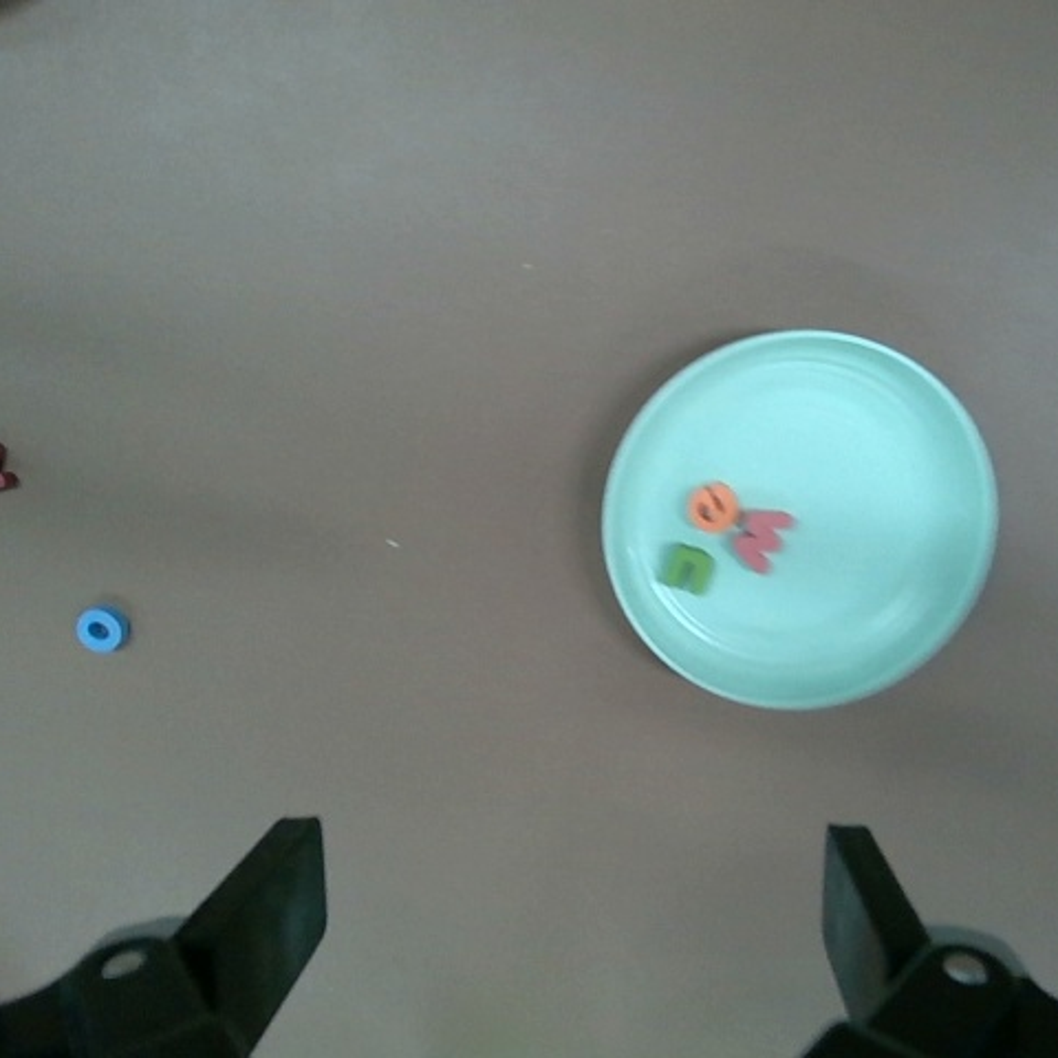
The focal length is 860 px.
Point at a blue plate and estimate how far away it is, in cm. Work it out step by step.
Pixel: (825, 430)
Endpoints: (626, 433), (971, 606)
Span in the image = √((971 - 626)² + (606 - 433)²) = 386 px
Physical span ≈ 20.1 cm
Distance from the camera = focal length · physical span / span in the image = 860 · 20.1 / 386 = 44.8 cm
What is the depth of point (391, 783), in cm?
50.1
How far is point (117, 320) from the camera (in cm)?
43.3
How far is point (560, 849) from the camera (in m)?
0.512
